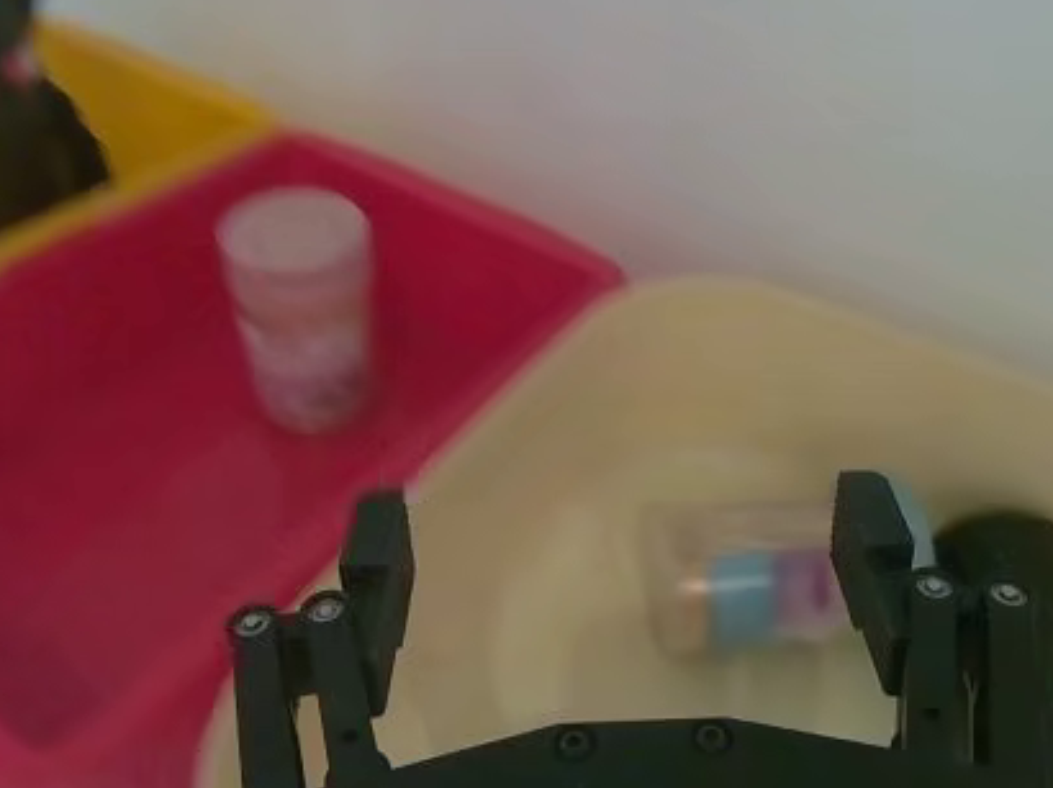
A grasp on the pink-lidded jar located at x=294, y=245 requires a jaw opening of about 1.8 inches.
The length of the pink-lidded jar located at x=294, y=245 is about 3.4 inches.
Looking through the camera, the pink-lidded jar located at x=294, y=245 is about 13.3 inches away.
